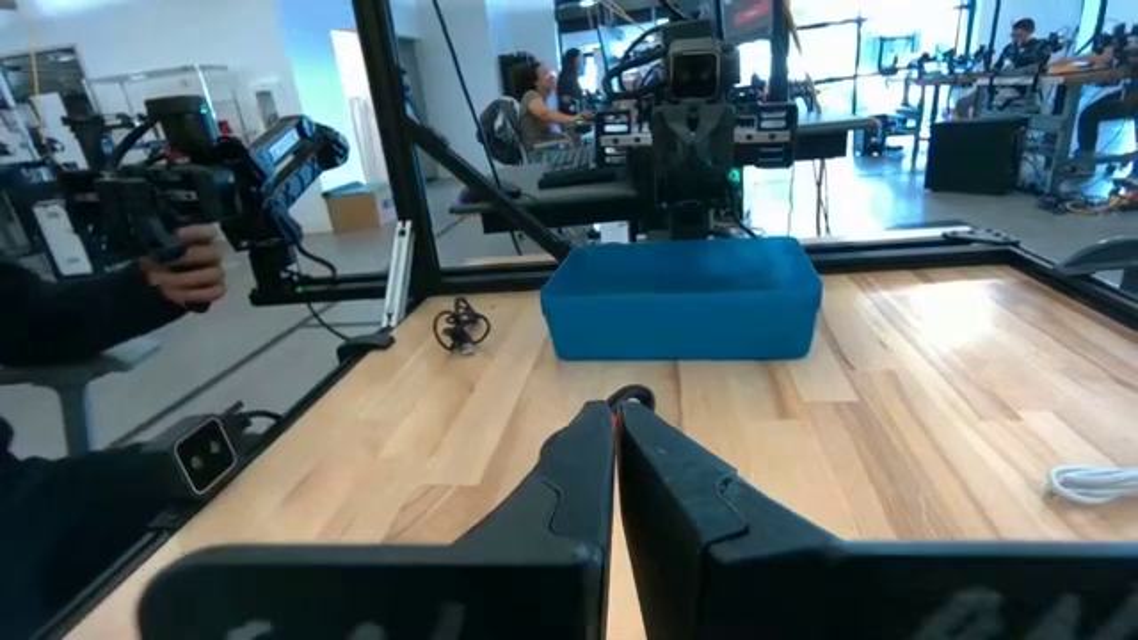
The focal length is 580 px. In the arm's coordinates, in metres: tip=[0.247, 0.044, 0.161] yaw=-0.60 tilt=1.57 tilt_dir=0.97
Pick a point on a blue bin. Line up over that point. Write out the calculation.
Blue bin: at (701, 299)
Spot straight below the gripper: below the picture
Offset right in the picture ≈ 0.091 m
Offset up in the picture ≈ 0.368 m
Picture right, in the arm's axes = (cos(yaw), sin(yaw)) = (cos(-0.60), sin(-0.60)) = (0.825, -0.565)
Picture up, in the arm's axes = (-sin(yaw), cos(yaw)) = (0.565, 0.825)
Move = offset right × picture right + offset up × picture up = 0.091 × (0.825, -0.565) + 0.368 × (0.565, 0.825) = (0.283, 0.252) m
Goal = tip + move = (0.247, 0.044) + (0.283, 0.252) = (0.530, 0.296) m
Distance to move = √(0.283² + 0.252²) = 0.379 m
Lined up already (within 0.02 m)? 0.379 ≥ 0.02, so no
